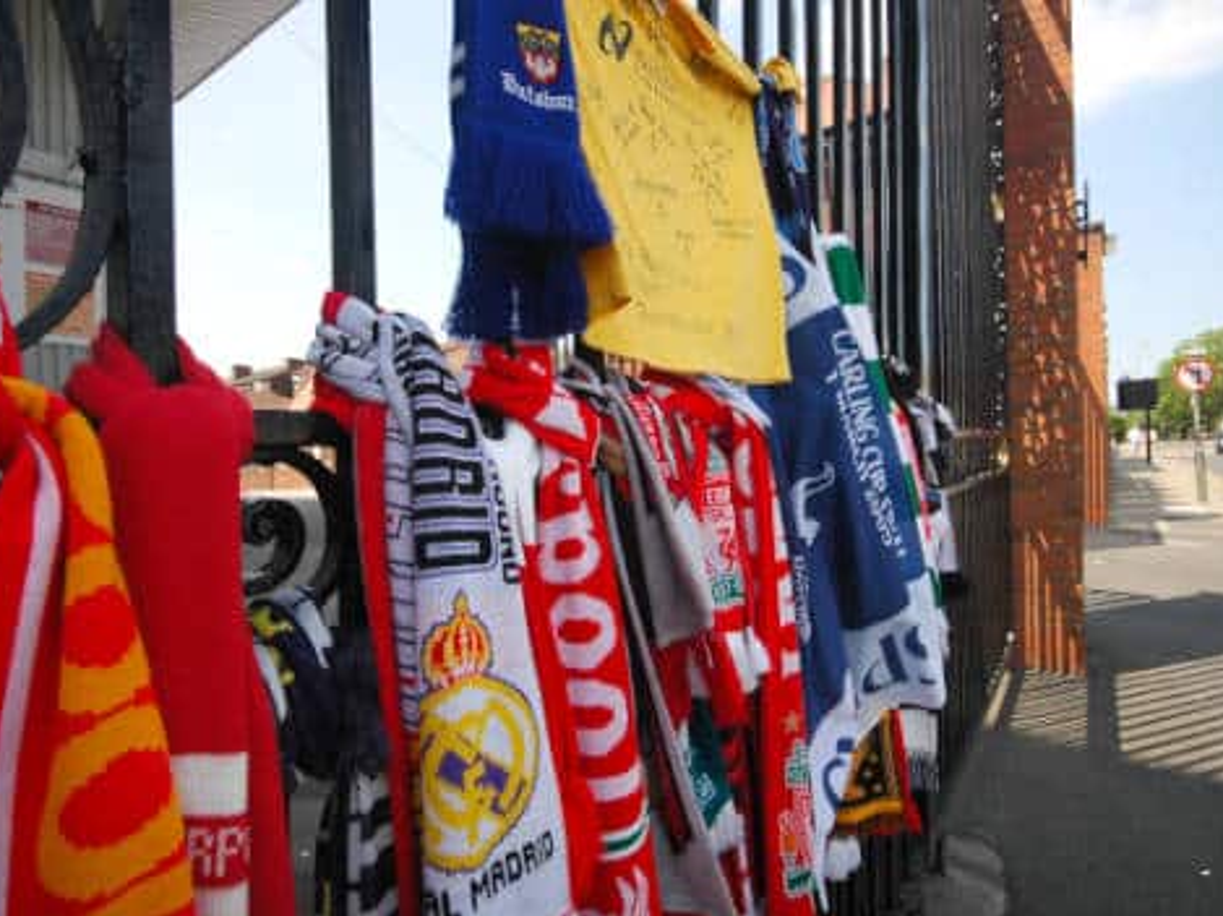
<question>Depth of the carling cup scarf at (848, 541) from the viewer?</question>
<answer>1.35 meters.</answer>
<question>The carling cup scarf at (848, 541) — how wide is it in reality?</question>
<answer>0.16 meters.</answer>
